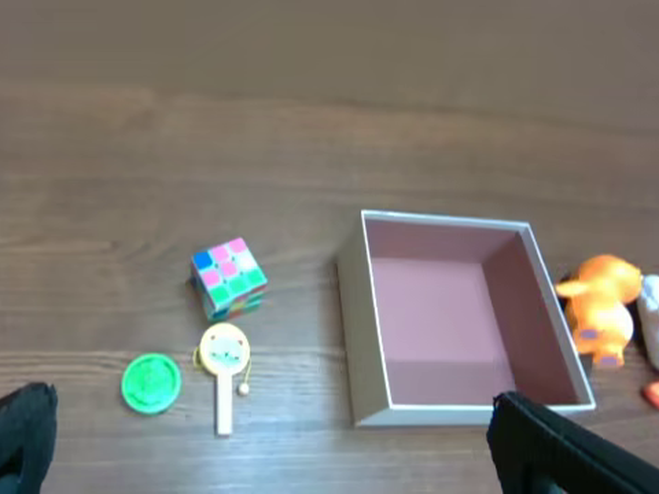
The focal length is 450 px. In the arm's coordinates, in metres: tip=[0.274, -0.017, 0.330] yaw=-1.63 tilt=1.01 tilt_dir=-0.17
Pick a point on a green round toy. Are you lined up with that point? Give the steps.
Green round toy: at (153, 376)
Where the gripper would land if lowered straight down: (201, 487)
Offset right in the picture ≈ -0.052 m
Offset up in the picture ≈ 0.088 m
Picture right, in the arm's axes = (cos(yaw), sin(yaw)) = (cos(-1.63), sin(-1.63)) = (-0.059, -0.998)
Picture up, in the arm's axes = (-sin(yaw), cos(yaw)) = (0.998, -0.059)
Move = offset right × picture right + offset up × picture up = -0.052 × (-0.059, -0.998) + 0.088 × (0.998, -0.059) = (0.091, 0.047) m
Target = tip + move = (0.274, -0.017) + (0.091, 0.047) = (0.365, 0.030) m
Distance to move = √(0.091² + 0.047²) = 0.102 m
Lined up (within 0.02 m)? 0.102 ≥ 0.02, so no
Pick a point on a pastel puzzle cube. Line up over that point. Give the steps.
Pastel puzzle cube: at (228, 280)
Where the gripper would land if lowered straight down: (201, 487)
Offset right in the picture ≈ 0.008 m
Offset up in the picture ≈ 0.173 m
Picture right, in the arm's axes = (cos(yaw), sin(yaw)) = (cos(-1.63), sin(-1.63)) = (-0.059, -0.998)
Picture up, in the arm's axes = (-sin(yaw), cos(yaw)) = (0.998, -0.059)
Move = offset right × picture right + offset up × picture up = 0.008 × (-0.059, -0.998) + 0.173 × (0.998, -0.059) = (0.172, -0.018) m
Target = tip + move = (0.274, -0.017) + (0.172, -0.018) = (0.446, -0.035) m
Distance to move = √(0.172² + (-0.018)²) = 0.173 m
Lined up to begin with (within 0.02 m)? 0.173 ≥ 0.02, so no
